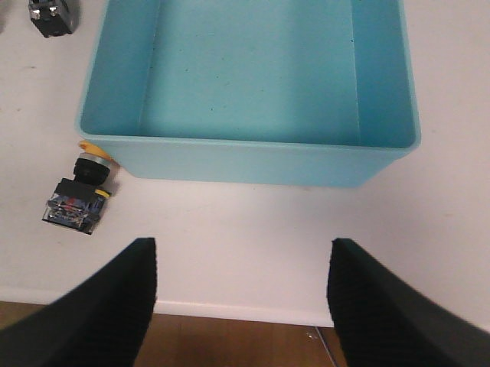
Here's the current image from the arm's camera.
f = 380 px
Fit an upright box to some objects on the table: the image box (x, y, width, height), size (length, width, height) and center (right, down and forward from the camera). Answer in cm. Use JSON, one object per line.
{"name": "black electrical component", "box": [43, 152, 68, 82], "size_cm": [6.6, 3.8, 3.2], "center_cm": [-14.1, 1.0, 33.7]}

